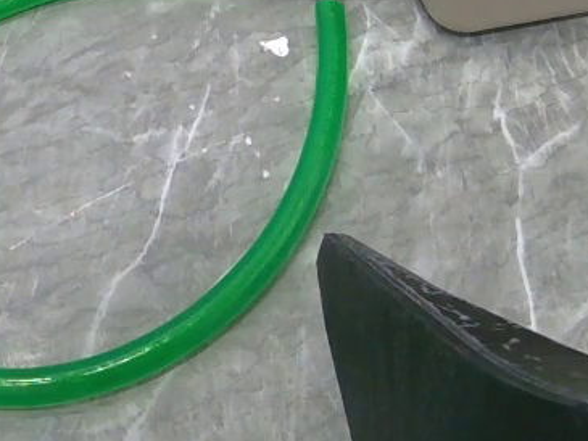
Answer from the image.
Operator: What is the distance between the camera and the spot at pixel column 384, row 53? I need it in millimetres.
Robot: approx. 290 millimetres
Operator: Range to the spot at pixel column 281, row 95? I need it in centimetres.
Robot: approx. 27.8 centimetres
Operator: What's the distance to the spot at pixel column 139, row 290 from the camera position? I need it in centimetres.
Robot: approx. 23.8 centimetres
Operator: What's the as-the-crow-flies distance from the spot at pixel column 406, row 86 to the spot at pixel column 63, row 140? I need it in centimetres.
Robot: approx. 13.7 centimetres
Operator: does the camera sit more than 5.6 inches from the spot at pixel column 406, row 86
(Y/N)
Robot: Y
